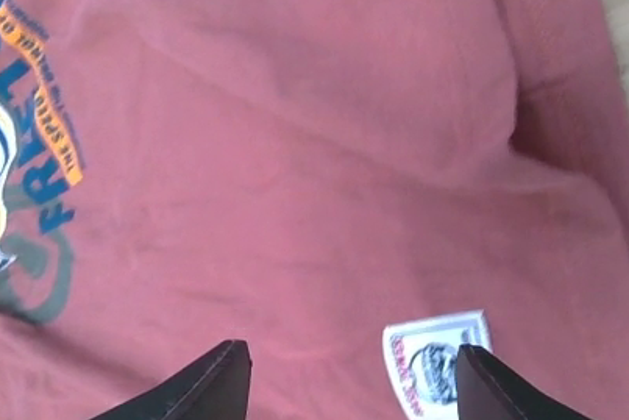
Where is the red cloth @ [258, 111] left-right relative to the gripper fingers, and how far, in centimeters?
left by 3.8cm

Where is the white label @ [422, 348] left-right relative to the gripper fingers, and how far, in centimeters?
right by 2.6cm

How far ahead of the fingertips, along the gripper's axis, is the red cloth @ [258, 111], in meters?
0.126m

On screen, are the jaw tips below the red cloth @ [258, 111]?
yes

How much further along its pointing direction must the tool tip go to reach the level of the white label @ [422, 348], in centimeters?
4.3cm

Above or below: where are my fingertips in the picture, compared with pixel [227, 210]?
below

